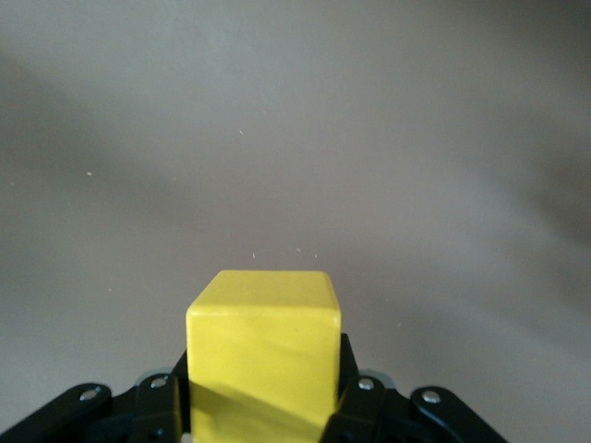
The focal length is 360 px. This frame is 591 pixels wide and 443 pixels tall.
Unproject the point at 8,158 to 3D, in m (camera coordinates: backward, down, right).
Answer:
(-0.428, -0.078, -0.349)

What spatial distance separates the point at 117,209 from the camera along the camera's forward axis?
428 millimetres

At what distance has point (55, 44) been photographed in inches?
15.59

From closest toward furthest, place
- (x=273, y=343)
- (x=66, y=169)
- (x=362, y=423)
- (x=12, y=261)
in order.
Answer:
(x=362, y=423) < (x=273, y=343) < (x=66, y=169) < (x=12, y=261)

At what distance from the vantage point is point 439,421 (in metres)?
0.097

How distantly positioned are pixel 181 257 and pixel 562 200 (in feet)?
1.426

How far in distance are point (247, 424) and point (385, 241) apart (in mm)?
313

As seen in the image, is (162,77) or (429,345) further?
(429,345)

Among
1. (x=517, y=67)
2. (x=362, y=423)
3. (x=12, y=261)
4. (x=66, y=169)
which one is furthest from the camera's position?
(x=12, y=261)

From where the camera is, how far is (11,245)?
0.450 metres

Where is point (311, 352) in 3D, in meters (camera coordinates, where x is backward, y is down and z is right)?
(-0.118, 0.043, 0.005)

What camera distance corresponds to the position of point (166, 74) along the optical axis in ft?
1.285

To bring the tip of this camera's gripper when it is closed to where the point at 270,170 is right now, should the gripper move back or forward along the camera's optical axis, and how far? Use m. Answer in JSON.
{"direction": "forward", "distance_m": 0.239}

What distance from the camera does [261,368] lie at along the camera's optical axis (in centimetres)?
11.8

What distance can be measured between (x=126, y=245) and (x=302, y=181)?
9.10 inches

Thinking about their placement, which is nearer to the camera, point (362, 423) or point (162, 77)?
point (362, 423)

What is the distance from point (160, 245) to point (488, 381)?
0.431 meters

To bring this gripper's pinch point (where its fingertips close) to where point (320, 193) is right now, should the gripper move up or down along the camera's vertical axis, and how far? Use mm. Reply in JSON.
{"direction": "up", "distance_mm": 93}

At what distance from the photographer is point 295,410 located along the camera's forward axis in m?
0.120

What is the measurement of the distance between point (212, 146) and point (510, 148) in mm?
322

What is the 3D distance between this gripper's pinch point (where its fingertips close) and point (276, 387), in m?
0.045

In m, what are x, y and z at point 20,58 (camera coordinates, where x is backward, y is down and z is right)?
(-0.403, -0.187, -0.315)

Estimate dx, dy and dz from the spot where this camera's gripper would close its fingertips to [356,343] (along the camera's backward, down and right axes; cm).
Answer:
(-27.1, 8.8, 8.3)

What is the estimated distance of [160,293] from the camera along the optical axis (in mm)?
445

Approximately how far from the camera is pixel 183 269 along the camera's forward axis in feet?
1.430
